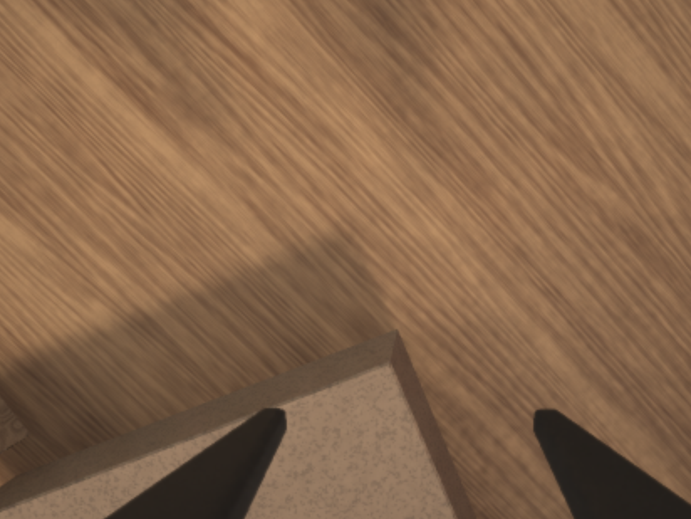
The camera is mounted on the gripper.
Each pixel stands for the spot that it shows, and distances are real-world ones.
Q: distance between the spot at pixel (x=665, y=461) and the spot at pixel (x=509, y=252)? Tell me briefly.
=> Approximately 0.106 meters.
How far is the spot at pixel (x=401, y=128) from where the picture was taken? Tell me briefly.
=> Roughly 0.168 meters from the viewpoint.
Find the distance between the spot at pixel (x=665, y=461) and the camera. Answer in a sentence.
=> The depth is 0.163 meters.
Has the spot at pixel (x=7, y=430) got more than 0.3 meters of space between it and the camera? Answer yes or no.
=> no
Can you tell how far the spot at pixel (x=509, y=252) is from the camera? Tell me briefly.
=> About 0.165 meters from the camera.
